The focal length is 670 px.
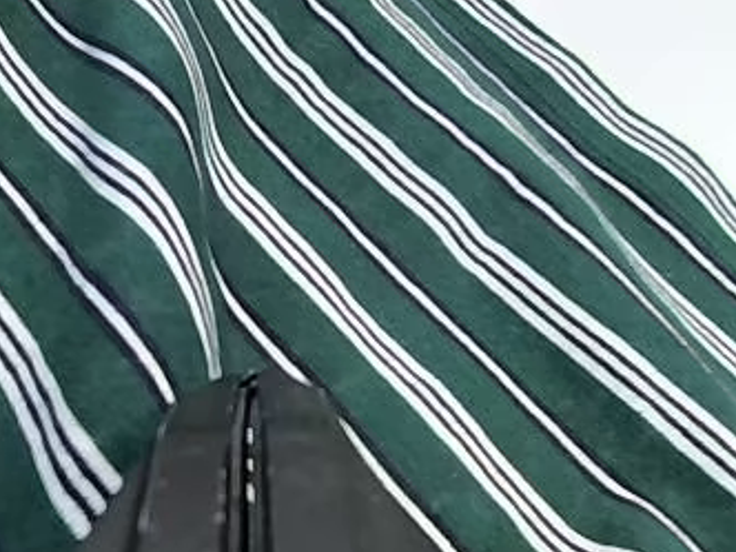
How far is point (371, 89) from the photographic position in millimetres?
186

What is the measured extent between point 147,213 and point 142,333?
0.082ft

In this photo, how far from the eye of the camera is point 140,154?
133 millimetres

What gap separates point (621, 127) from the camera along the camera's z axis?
0.213 meters

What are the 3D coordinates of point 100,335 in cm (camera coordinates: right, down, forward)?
(-4.7, 1.0, 11.2)

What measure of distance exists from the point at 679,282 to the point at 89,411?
141 mm

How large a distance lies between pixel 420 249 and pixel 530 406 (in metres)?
0.041

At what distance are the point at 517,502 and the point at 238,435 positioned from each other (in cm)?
6.7

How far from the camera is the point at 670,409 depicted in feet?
0.483

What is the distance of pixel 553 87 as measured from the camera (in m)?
0.214

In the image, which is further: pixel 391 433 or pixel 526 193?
pixel 526 193

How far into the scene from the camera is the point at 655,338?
160 mm

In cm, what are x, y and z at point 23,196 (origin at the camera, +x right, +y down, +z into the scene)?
(-6.8, -1.6, 12.6)

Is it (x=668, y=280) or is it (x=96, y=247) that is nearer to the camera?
(x=96, y=247)

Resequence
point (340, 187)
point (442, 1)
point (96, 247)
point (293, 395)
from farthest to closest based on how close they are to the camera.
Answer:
point (442, 1), point (340, 187), point (96, 247), point (293, 395)

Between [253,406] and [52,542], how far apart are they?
0.042 metres

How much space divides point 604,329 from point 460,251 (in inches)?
1.40

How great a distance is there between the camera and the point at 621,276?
170 mm

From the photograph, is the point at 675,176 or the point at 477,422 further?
the point at 675,176

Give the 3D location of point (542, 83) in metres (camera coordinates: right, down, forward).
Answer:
(0.051, -0.057, 0.213)

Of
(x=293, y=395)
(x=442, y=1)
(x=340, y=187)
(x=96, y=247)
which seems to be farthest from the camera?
(x=442, y=1)

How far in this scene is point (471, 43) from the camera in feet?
0.702

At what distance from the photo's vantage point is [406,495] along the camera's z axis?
0.120 metres
